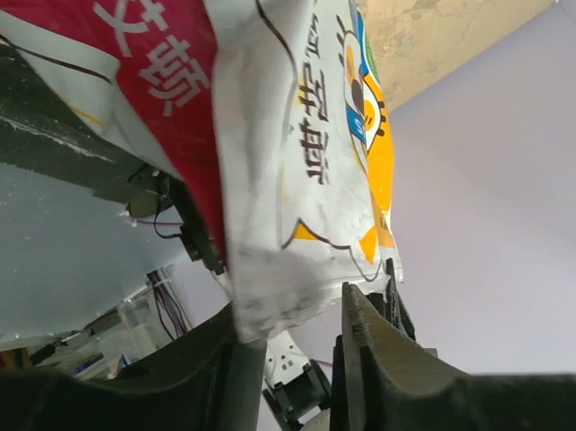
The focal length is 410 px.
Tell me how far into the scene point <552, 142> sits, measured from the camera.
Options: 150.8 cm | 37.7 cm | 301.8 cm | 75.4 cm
75.4 cm

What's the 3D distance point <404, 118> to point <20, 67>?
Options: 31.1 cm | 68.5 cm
68.5 cm

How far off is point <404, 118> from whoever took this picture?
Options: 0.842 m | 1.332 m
0.842 m

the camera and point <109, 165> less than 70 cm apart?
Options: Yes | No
Yes

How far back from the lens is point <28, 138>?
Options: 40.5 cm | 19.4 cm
40.5 cm

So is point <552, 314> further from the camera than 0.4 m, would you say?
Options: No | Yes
Yes

